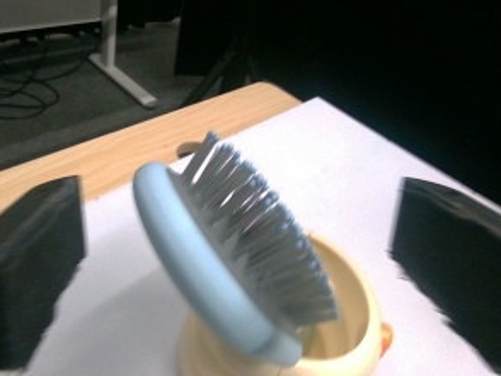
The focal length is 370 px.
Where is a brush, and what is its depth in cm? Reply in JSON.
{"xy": [229, 242], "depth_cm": 10.2}
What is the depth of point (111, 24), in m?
1.639
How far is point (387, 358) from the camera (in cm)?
28.4
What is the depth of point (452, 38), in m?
0.927
